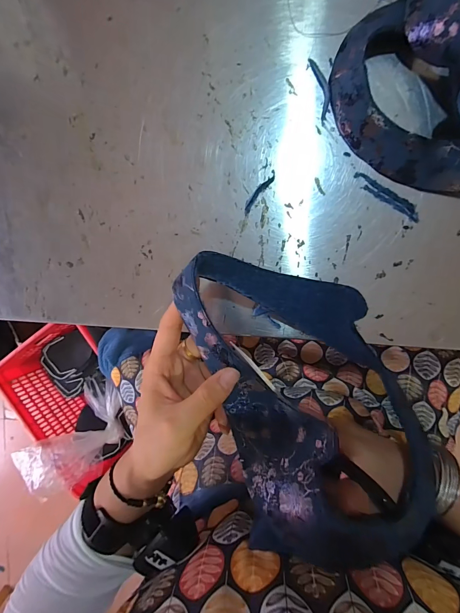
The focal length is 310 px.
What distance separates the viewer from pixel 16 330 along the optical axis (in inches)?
42.41

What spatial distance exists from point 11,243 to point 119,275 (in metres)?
0.127

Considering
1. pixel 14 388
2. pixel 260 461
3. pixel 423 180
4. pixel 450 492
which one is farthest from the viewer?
pixel 14 388

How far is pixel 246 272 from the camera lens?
27.3 centimetres

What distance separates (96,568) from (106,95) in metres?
0.432

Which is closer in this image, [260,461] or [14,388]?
[260,461]

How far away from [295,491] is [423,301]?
0.204 meters

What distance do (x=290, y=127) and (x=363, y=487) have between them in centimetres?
30.3

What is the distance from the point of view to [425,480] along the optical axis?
9.54 inches

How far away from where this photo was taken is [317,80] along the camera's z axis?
28.2cm

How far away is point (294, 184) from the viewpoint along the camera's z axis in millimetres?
293

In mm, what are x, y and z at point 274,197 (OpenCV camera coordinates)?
(42, -103, 295)

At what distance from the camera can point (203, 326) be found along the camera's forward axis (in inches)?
8.70

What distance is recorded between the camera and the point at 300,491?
0.196m

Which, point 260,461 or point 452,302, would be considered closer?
point 260,461

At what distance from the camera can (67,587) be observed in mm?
260

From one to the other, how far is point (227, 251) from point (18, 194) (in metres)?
0.230

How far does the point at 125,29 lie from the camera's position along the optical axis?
305 millimetres

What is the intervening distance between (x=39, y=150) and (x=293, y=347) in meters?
0.432

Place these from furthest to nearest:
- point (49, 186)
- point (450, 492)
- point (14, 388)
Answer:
point (14, 388) → point (49, 186) → point (450, 492)

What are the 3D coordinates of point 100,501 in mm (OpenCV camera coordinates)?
(-107, 162, 260)

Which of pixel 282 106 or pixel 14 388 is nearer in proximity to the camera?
pixel 282 106

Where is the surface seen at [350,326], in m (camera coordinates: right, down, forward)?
(0.103, 0.017, 0.266)
